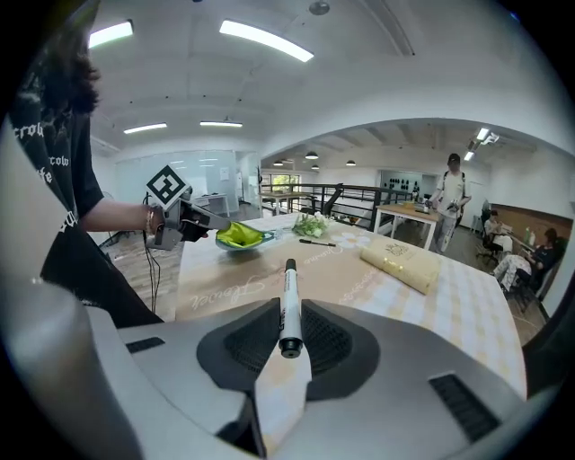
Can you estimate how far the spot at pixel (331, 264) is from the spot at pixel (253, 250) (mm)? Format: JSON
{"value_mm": 268}
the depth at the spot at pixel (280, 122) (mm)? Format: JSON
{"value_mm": 3762}
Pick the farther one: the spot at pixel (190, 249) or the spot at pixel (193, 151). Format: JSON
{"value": "spot at pixel (193, 151)"}
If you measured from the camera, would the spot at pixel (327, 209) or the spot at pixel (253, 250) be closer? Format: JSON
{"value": "spot at pixel (253, 250)"}
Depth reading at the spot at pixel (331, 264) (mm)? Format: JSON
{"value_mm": 387}
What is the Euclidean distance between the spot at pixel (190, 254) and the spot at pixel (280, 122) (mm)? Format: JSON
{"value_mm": 5010}
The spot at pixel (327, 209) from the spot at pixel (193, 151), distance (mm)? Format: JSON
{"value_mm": 4858}
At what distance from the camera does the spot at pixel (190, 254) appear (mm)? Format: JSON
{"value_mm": 425}
